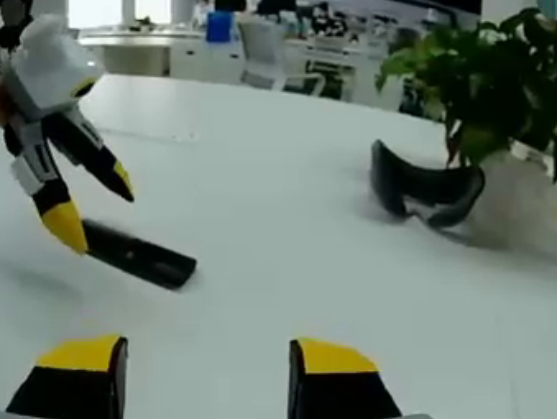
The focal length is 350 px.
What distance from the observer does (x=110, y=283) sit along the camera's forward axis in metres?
0.29

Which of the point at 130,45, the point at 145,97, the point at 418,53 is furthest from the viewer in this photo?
the point at 130,45

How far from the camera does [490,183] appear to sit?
1.332ft

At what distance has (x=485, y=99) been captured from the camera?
38.4cm

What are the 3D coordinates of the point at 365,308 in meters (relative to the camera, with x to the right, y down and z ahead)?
(0.085, 0.093, 0.315)

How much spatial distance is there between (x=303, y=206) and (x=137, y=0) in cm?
553.8

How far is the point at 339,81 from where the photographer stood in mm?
2709

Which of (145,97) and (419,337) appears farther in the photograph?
(145,97)

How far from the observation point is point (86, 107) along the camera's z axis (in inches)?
29.75

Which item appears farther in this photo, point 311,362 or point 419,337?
point 419,337

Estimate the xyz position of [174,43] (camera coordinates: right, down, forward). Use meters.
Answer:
(-0.871, -1.465, 2.708)

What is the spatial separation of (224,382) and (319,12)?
5583mm

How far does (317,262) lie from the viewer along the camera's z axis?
0.37m

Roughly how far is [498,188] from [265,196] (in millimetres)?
328

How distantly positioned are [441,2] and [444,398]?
6.26 metres

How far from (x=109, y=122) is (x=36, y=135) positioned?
1.555ft

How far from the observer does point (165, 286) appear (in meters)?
0.30

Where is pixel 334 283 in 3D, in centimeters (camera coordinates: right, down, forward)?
(5.7, 7.3, 33.9)

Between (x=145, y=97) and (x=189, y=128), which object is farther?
(x=145, y=97)

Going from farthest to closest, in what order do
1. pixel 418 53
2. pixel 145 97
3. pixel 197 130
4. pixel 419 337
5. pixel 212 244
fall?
pixel 145 97
pixel 197 130
pixel 418 53
pixel 212 244
pixel 419 337

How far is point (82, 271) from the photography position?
0.952 ft

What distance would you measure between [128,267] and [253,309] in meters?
0.12

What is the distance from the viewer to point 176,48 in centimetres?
259.1
